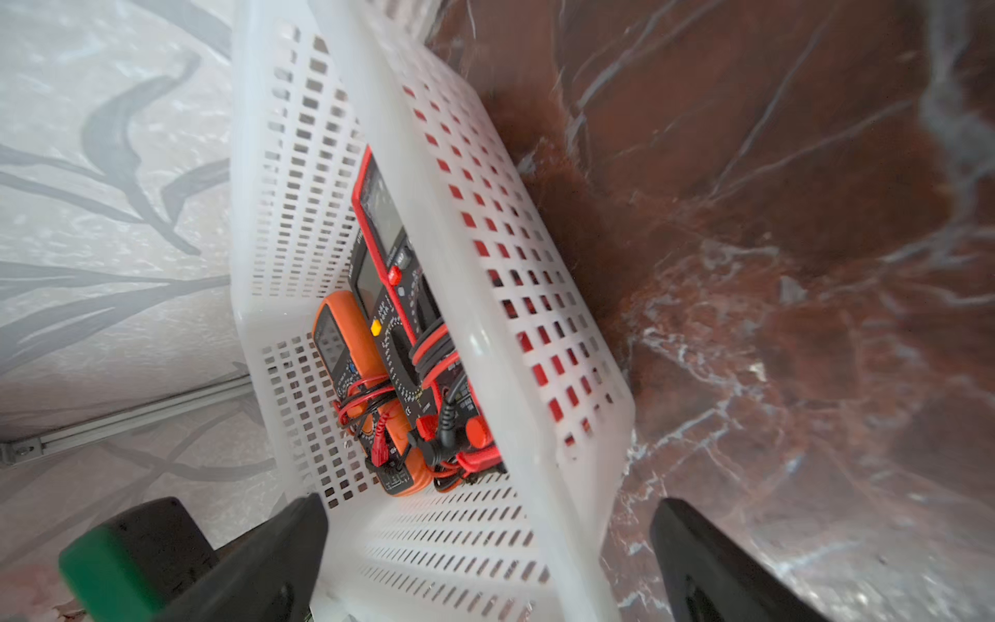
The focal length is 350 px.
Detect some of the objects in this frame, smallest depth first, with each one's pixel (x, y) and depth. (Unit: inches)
- white plastic basket: [312, 89], 7.3 in
- red black multimeter: [405, 322], 7.6 in
- orange multimeter: [367, 406], 11.0 in

